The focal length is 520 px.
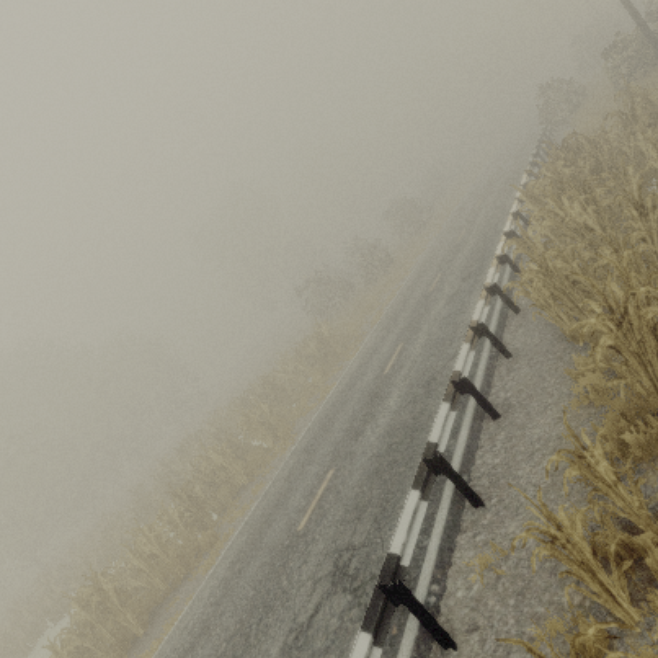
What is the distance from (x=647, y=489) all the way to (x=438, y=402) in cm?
521

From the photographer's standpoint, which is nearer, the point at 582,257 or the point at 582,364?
the point at 582,364

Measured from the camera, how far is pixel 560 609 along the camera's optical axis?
214 inches

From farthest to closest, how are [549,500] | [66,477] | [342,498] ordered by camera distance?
1. [66,477]
2. [342,498]
3. [549,500]

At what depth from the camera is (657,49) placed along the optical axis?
22854 mm

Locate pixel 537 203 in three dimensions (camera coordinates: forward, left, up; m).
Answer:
(13.81, -5.23, 3.27)

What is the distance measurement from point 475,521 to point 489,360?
4.42 metres

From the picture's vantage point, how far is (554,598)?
220 inches

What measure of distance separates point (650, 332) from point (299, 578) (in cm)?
631

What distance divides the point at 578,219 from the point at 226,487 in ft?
43.2

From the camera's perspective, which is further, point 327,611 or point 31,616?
point 31,616

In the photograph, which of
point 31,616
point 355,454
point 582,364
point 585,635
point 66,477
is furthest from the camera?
point 66,477

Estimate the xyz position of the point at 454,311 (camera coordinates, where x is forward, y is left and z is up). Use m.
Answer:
(15.54, -3.49, 0.59)

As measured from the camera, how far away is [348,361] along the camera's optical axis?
22.1m

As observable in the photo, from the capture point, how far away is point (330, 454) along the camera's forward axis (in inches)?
509

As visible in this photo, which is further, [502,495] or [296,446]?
[296,446]

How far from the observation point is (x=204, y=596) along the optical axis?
37.7 feet

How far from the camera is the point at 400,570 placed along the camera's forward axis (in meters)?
6.35

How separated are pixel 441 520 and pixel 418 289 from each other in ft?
49.7

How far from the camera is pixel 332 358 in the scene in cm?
2393
